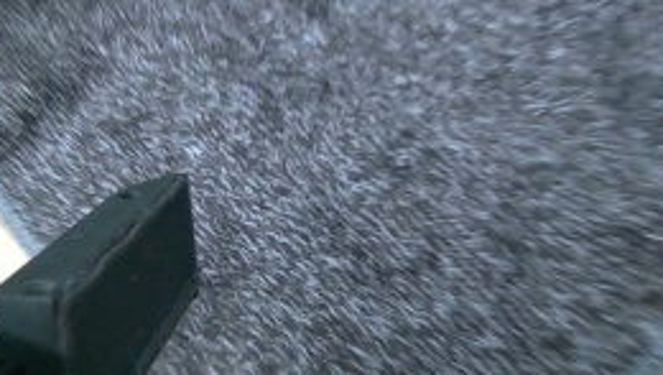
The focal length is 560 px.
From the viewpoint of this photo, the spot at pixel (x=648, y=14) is 0.162 m away.
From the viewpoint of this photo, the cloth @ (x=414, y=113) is 0.166 m away.
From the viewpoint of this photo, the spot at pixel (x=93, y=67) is 0.207 m away.
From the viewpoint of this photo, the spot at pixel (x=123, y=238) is 0.076 m away.
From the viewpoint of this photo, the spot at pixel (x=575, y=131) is 0.151 m away.
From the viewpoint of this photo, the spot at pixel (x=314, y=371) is 0.139 m away.
